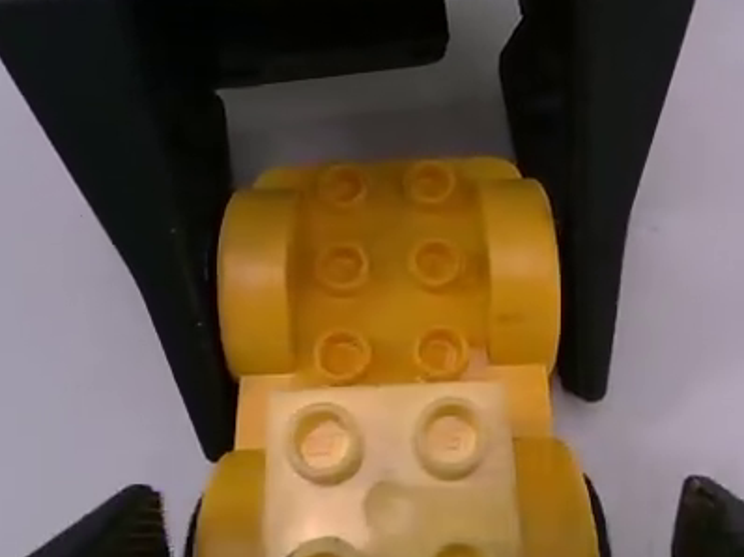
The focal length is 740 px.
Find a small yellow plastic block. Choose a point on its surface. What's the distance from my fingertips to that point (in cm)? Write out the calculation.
Where the fingertips would meet: pixel (418, 522), depth ≈ 9.5 cm
Small yellow plastic block: pixel (393, 552), depth ≈ 9.1 cm
Forward = object depth − fingertip depth = 9.1 − 9.5 = -0.4 cm
Right of the fingertips ≈ -0.3 cm
Down from the fingertips ≈ 0.2 cm
Total distance = √(forward² + right² + down²) = √((-0.4)² + (-0.3)² + 0.2²) = 0.5 cm
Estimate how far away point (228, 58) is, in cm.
14.5
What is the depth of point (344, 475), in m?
0.09
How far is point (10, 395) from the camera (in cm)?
14.0
